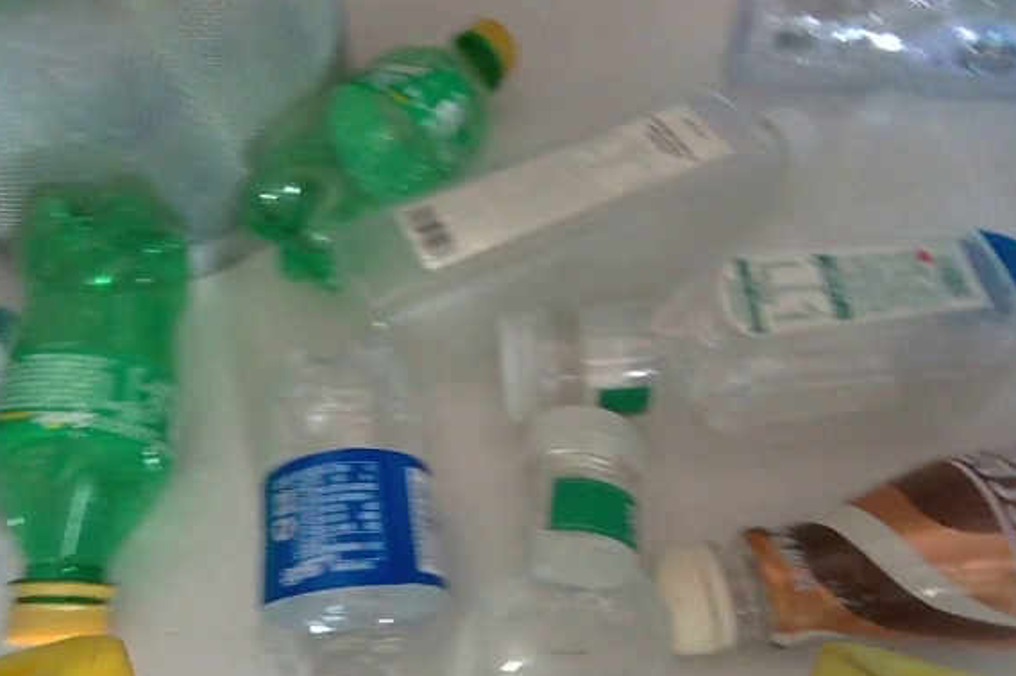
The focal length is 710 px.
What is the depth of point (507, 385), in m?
0.243
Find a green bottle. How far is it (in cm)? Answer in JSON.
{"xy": [77, 453], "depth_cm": 22.7}
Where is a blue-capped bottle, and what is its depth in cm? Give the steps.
Location: (355, 594)
Edges: (262, 597), (448, 597)
Apparent size = 448 - 262 = 186 px
Real size ≈ 5.3 cm
Depth = focal length × real size / apparent size = 710 × 5.3 / 186 = 20.2 cm
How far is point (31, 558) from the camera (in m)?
0.231
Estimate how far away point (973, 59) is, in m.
0.328
